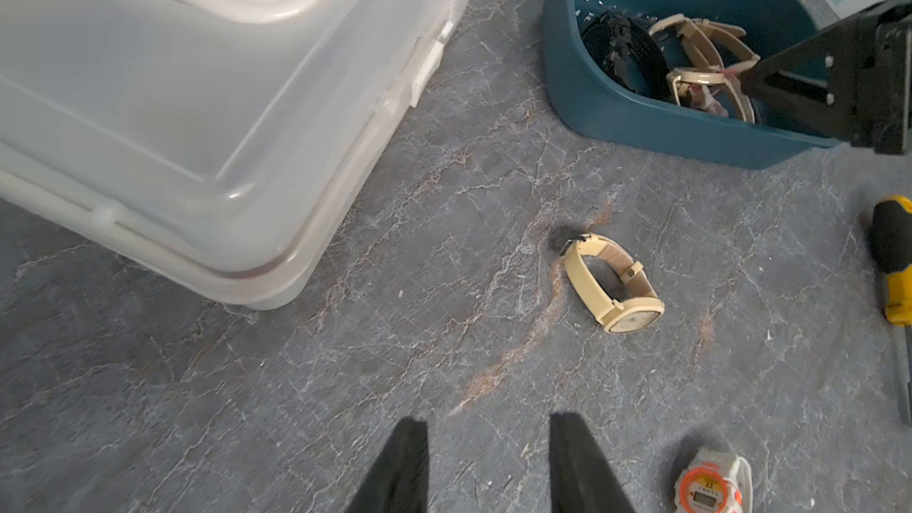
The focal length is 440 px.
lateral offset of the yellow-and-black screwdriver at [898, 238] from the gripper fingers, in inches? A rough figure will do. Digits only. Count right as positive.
14
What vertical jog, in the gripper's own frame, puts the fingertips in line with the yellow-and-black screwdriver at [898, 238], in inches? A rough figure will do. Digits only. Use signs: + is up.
-4
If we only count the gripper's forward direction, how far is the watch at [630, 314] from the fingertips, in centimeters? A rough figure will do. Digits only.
13
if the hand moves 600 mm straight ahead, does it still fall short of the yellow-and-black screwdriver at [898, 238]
No.
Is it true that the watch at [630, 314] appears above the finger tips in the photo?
Yes.
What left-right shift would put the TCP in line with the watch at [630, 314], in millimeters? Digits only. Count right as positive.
84
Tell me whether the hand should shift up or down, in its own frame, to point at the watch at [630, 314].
down
